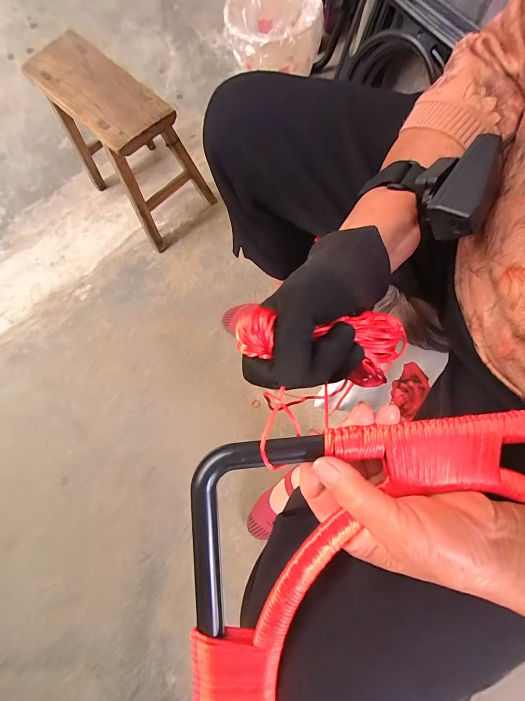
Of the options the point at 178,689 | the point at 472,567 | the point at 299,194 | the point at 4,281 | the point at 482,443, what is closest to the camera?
the point at 472,567

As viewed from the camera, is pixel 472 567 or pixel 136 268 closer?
pixel 472 567

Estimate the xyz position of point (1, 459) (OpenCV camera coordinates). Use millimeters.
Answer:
(-592, 246, 729)

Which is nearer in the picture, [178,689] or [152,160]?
[178,689]

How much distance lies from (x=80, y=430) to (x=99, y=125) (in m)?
0.634

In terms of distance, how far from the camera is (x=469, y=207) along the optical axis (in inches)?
7.99

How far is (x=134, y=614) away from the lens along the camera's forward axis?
64.7 cm

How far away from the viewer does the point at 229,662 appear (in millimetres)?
191

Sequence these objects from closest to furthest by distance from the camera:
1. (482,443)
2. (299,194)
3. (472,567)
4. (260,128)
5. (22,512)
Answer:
(472,567) < (482,443) < (260,128) < (299,194) < (22,512)

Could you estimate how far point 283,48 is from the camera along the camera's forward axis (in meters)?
0.678

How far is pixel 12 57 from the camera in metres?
0.990

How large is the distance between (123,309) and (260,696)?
762mm

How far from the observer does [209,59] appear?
3.058 ft

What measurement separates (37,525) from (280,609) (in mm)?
745

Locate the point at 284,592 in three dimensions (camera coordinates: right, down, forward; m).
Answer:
(0.014, 0.147, 0.195)

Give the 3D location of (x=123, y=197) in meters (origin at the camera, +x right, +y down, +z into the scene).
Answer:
(-0.387, -0.426, 0.878)

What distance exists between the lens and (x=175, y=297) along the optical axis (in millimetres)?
807

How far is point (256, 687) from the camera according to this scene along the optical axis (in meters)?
0.193

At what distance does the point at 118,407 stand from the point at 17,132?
37.73 inches

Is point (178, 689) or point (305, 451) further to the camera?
point (178, 689)

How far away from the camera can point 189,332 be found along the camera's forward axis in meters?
0.802

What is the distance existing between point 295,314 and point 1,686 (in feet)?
3.097

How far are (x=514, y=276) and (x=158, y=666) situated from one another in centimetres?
86.7
